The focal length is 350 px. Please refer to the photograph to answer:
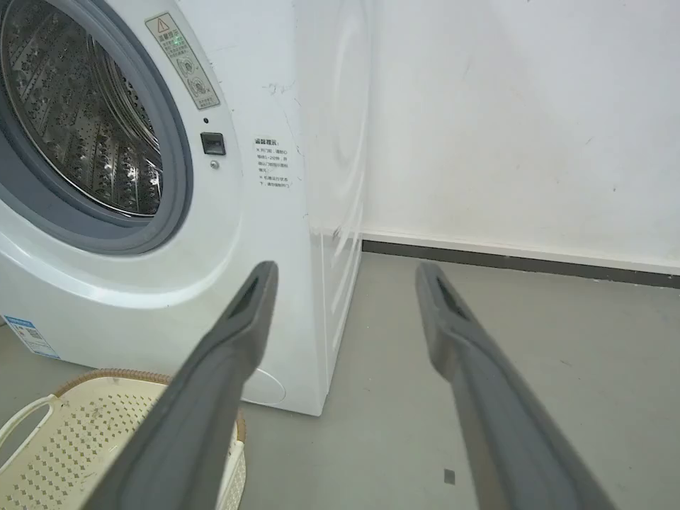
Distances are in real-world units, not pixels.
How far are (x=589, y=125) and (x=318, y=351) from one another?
715mm

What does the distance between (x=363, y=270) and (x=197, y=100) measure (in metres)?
0.675

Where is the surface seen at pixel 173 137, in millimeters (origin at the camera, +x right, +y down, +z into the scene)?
(-169, -119, 348)

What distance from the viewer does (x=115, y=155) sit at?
0.691 metres

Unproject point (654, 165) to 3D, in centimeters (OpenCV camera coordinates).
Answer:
(67.5, -19.3, 72.3)

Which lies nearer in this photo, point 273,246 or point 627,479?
point 273,246

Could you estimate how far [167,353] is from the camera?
0.566m

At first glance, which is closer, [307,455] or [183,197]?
[183,197]

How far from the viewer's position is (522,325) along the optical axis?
785 mm

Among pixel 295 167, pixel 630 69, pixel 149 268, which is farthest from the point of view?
pixel 630 69

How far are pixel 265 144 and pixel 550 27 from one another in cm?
64.4

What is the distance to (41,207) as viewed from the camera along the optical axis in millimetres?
478

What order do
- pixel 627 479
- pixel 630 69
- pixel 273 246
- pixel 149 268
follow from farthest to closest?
1. pixel 630 69
2. pixel 627 479
3. pixel 149 268
4. pixel 273 246

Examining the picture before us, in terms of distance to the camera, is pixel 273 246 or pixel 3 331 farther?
pixel 3 331

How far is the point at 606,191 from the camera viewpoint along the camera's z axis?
0.774 meters

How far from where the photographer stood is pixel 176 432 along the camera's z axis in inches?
2.38

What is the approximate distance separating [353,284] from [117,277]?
49.4cm

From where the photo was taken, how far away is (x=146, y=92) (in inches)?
12.73

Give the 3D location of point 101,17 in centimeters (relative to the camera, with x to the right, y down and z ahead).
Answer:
(-21.1, -21.0, 29.5)

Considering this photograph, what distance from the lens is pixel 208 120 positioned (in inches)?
13.13

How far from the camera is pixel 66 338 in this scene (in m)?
0.617

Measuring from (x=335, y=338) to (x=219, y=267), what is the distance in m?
0.290

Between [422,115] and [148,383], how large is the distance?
0.728 m
